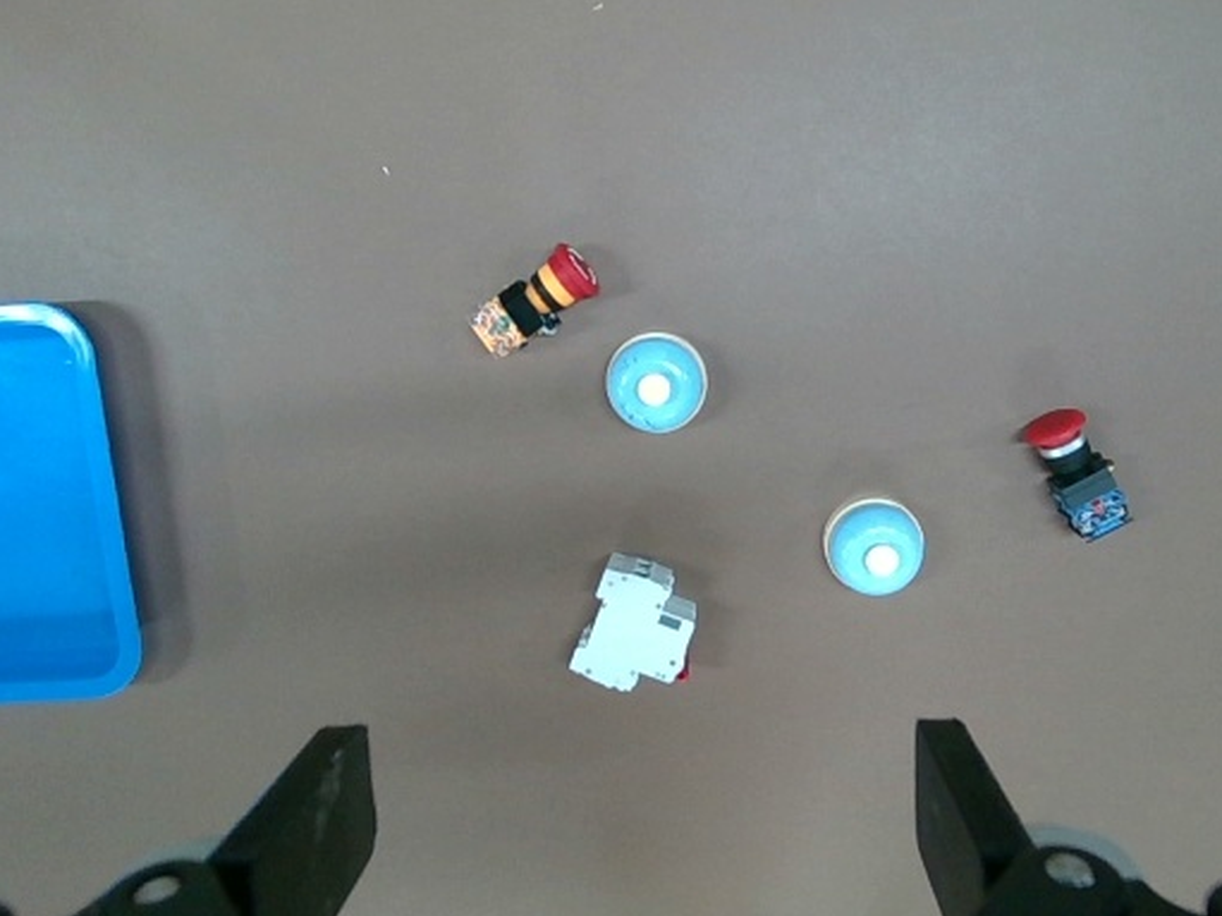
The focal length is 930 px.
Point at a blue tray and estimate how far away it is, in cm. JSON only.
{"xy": [37, 625], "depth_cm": 63.5}
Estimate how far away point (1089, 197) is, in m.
0.57
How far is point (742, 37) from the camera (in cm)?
56.3
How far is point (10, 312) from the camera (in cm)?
56.8
